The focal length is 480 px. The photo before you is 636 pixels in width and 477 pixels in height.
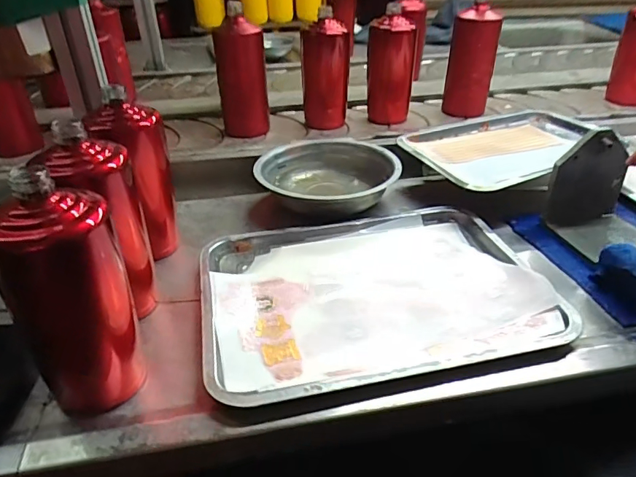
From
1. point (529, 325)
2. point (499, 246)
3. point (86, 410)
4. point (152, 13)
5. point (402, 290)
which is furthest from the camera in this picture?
point (152, 13)

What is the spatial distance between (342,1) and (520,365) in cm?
134.0

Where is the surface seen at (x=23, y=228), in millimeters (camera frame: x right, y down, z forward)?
(-192, -6, 311)

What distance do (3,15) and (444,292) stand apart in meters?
0.553

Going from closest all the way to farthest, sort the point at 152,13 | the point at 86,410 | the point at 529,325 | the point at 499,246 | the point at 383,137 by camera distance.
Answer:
the point at 86,410 → the point at 529,325 → the point at 499,246 → the point at 383,137 → the point at 152,13

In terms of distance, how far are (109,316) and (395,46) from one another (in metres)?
0.699

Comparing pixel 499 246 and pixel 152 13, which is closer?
pixel 499 246

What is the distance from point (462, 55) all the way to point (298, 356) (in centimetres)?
67.2

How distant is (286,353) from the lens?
43.2 cm

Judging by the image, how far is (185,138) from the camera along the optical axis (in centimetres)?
88.6

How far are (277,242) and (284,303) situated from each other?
0.364 feet

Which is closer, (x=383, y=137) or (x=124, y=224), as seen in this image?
(x=124, y=224)

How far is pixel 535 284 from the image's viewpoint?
494 mm

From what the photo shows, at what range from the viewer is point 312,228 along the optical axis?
59.2cm

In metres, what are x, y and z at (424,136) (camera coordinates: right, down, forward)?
(0.166, -0.160, 0.743)

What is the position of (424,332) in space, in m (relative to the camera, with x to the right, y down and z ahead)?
(0.100, 0.089, 0.451)

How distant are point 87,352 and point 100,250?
9.3cm

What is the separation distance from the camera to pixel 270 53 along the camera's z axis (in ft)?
4.739

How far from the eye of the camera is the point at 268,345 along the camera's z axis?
44.1cm

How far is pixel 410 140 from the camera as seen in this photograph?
2.405 feet

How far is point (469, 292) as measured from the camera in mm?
498

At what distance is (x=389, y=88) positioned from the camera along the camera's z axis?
975 millimetres

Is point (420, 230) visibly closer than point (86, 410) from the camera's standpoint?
No
